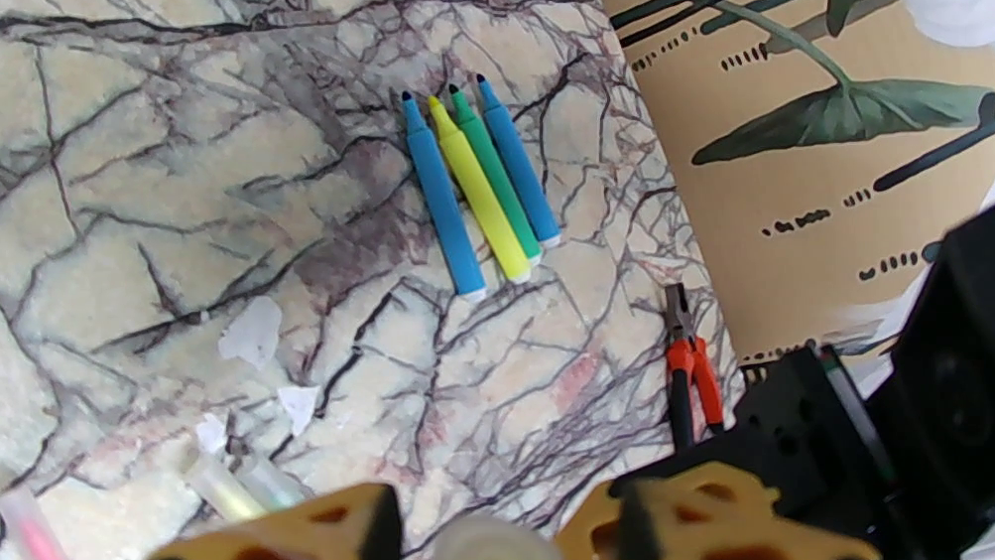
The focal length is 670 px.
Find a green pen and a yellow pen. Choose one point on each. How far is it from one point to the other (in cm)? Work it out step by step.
Green pen: at (467, 118), depth ≈ 40.4 cm
Yellow pen: at (463, 164), depth ≈ 38.5 cm
Difference in the image plane ≈ 2.8 cm
Depth difference = 40.4 - 38.5 = 1.9 cm
Total distance = √(difference in the image plane² + depth difference²) = √(2.8² + 1.9²) = 3.4 cm
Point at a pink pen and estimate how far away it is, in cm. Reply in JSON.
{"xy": [31, 535], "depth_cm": 14.0}
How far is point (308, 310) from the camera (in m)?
0.28
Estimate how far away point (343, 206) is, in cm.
31.7
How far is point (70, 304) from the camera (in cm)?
19.3
